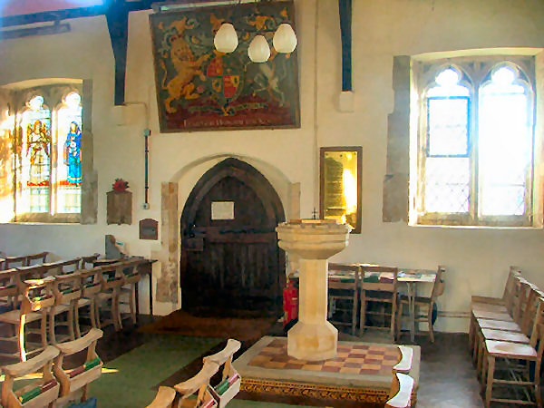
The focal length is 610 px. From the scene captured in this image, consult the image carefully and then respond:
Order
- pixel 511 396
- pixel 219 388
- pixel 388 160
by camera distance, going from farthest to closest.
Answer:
pixel 388 160 > pixel 511 396 > pixel 219 388

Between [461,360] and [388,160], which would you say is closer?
[461,360]

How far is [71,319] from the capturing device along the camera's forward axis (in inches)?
256

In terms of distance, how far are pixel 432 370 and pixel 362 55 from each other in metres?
3.80

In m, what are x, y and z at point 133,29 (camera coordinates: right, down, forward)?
(-1.86, -2.34, 8.23)

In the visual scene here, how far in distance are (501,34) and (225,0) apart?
10.9 feet

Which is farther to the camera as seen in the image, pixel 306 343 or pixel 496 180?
pixel 496 180

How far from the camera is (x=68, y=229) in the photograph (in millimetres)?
8562

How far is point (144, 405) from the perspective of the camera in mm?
4707

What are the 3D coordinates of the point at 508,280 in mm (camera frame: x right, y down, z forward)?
(2604, 845, 6766)

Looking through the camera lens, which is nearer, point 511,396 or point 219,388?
point 219,388

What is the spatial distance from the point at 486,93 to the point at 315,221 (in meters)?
3.46

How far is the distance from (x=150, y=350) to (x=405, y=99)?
13.4 feet

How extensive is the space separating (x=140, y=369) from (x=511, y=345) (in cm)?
321

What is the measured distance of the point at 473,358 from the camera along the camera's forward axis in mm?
5980

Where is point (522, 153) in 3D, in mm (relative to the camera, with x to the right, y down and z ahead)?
(3008, -604, 7363)

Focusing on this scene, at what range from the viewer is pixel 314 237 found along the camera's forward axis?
5.10 m

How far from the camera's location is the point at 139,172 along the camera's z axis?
827 centimetres

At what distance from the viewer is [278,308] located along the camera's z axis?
8016mm

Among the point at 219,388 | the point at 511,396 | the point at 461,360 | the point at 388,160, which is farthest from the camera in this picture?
the point at 388,160

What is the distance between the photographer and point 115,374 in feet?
17.8

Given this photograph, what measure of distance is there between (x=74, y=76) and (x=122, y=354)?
4.27 m

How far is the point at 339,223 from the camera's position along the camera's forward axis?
17.4ft
